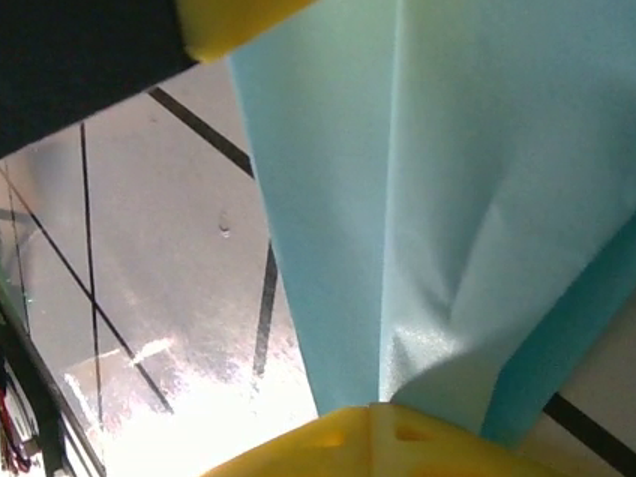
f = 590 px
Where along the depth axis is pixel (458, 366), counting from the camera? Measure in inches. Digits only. 3
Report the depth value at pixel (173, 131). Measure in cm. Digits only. 14
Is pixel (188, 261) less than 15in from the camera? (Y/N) Y
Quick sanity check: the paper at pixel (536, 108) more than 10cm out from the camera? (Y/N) N
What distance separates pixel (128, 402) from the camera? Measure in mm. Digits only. 223
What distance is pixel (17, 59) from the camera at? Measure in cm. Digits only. 5
